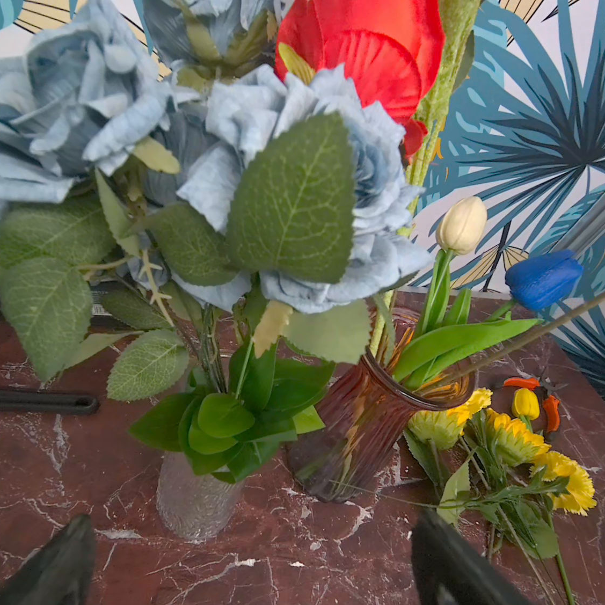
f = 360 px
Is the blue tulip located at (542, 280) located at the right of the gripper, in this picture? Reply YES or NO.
YES.
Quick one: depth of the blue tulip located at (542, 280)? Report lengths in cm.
25.0 cm.
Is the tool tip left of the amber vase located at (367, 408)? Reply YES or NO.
YES.
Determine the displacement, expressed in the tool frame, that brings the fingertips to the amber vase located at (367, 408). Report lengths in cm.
Right: 10.0 cm / down: 11.9 cm / forward: 18.8 cm.
